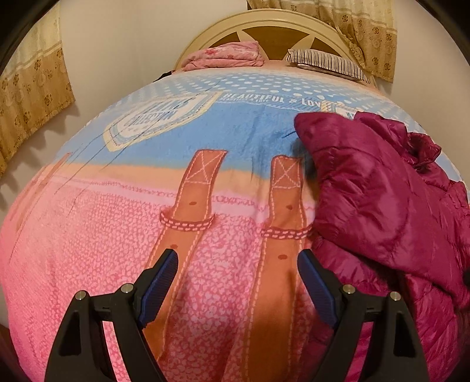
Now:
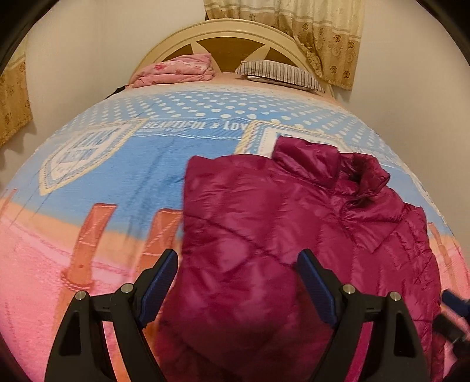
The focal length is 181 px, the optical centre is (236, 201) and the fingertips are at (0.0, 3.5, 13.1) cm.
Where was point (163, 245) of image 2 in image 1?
[293, 180]
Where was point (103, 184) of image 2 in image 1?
[201, 135]
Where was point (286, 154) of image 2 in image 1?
[367, 125]
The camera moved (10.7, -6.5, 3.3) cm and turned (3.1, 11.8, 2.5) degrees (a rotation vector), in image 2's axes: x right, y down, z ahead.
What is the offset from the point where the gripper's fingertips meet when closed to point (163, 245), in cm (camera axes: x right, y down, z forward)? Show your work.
Same point in image 1: (293, 180)
Lens distortion: too large to triangulate
Depth by eye ≈ 19.1 cm
Right of the camera ≈ -8.3 cm
Down from the camera ≈ 5.1 cm
Offset = (right, down, depth) - fingertips = (-8.3, 5.1, 19.1) - (0.0, 3.5, 13.1) = (-8.3, 1.6, 6.0) cm
Between the fingers? no
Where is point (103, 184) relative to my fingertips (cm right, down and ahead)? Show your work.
Same point in image 1: (201, 135)
Lens distortion: too large to triangulate
Depth by eye ≈ 25.1 cm
Right of the camera ≈ -23.1 cm
Down from the camera ≈ -3.0 cm
Offset = (right, down, depth) - fingertips = (-23.1, -3.0, 25.1) - (0.0, 3.5, 13.1) = (-23.1, -6.5, 12.0) cm
Between the fingers? no
